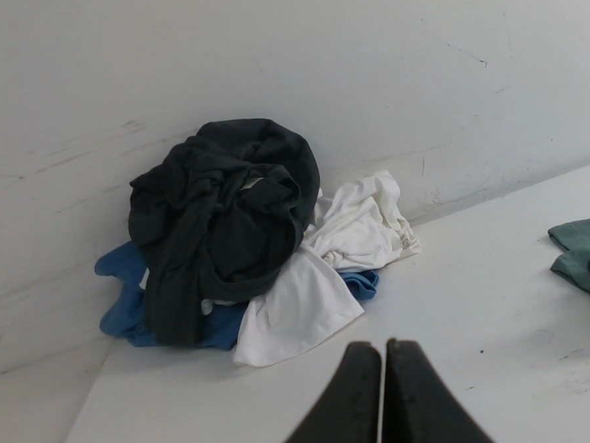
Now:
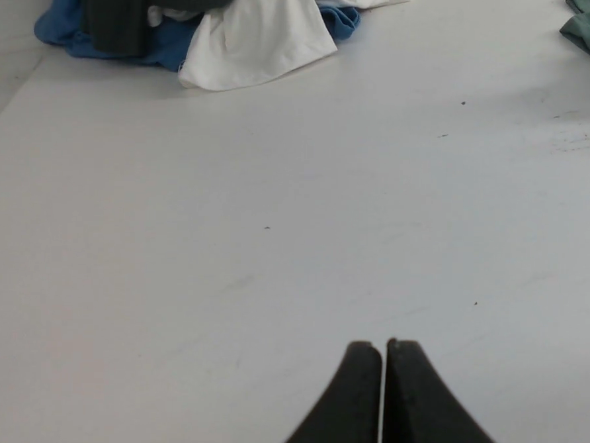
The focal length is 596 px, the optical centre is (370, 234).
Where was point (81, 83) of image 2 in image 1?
[146, 371]
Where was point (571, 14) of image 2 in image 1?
[557, 252]
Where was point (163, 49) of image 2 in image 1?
[217, 332]
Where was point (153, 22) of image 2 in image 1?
[206, 311]
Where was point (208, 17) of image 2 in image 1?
[253, 303]
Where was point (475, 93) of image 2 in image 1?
[490, 340]
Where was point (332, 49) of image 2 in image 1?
[360, 312]
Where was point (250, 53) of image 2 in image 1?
[291, 327]
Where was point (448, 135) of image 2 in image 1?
[475, 387]
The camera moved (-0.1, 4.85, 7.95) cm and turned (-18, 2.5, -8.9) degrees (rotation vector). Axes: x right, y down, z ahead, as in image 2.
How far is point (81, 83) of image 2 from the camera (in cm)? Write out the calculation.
Same point in image 1: (146, 371)
Lens distortion: small
Corrected for the turn = (146, 371) rotated by (18, -2.5, 8.9) degrees = (115, 144)
Disparity in y = 144 - 83 = 61 px
Pixels from centre = 144 - 234 = -90 px
Depth = (focal length * move down - pixels from centre * move ahead) / disparity = (596 * 4.85 - (-90) * 7.95) / 61 = (2890.6 - (-715.5)) / 61 = 3606.1 / 61 = 59.1 cm
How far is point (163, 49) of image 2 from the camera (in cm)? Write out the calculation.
Same point in image 1: (217, 332)
Lens distortion: small
Corrected for the turn = (217, 332) rotated by (18, -2.5, 8.9) degrees = (189, 116)
Disparity in y = 116 - 49 = 67 px
Pixels from centre = 116 - 234 = -118 px
Depth = (focal length * move down - pixels from centre * move ahead) / disparity = (596 * 4.85 - (-118) * 7.95) / 67 = (2890.6 - (-938.1)) / 67 = 3828.7 / 67 = 57.1 cm
